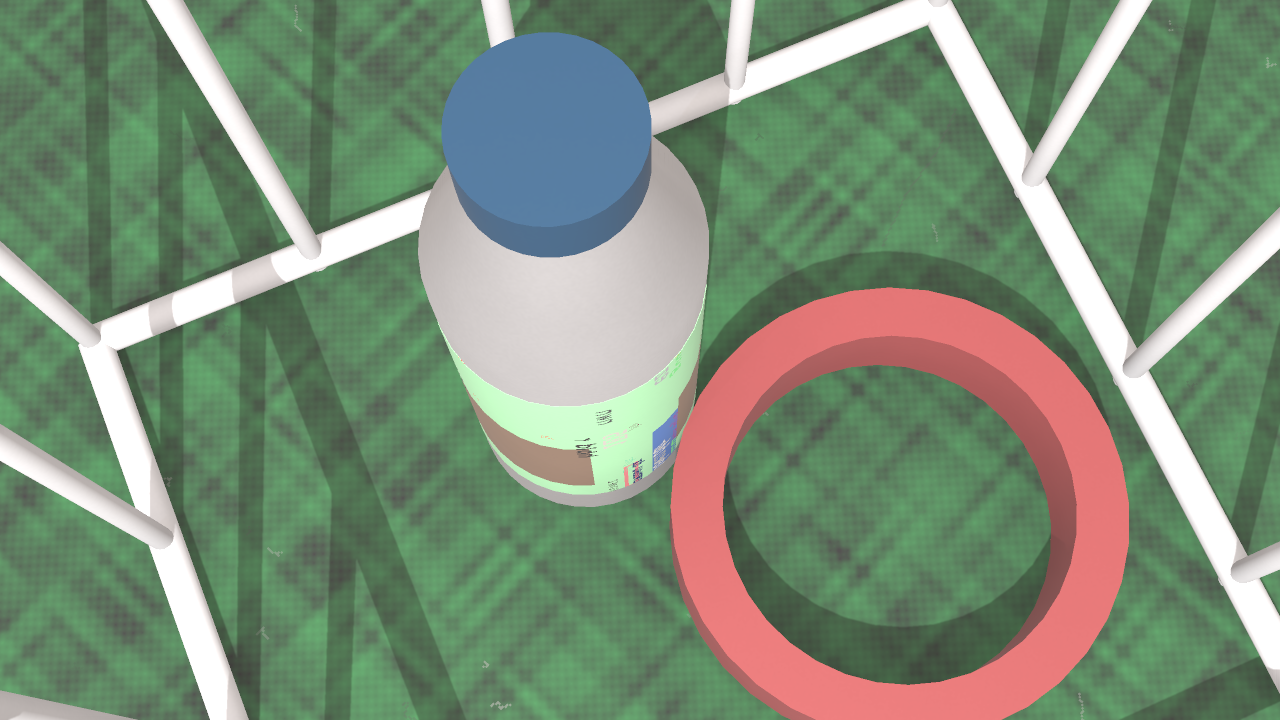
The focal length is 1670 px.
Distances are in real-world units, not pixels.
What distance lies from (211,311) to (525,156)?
6.97 inches

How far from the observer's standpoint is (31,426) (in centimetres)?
38.9

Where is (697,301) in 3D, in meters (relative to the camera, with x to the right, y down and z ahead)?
(0.010, -0.010, 0.283)

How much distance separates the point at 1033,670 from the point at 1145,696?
0.039 meters

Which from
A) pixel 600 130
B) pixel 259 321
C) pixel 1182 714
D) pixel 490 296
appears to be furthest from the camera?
pixel 259 321

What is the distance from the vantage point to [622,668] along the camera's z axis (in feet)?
1.224

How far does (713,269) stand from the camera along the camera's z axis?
0.398m

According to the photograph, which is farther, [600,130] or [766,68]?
[766,68]

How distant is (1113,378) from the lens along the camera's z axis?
1.279ft

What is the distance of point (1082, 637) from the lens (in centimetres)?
35.0

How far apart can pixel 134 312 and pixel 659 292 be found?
169 millimetres

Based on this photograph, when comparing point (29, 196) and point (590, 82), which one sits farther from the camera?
point (29, 196)

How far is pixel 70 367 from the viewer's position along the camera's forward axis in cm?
39.3

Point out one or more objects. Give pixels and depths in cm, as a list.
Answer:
- bottle (567, 268): 25.3 cm

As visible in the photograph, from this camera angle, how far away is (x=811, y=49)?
0.404 meters

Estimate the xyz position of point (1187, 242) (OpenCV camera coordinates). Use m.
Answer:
(0.131, -0.028, 0.399)

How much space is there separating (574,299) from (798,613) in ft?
0.466

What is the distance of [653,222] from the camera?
0.260m
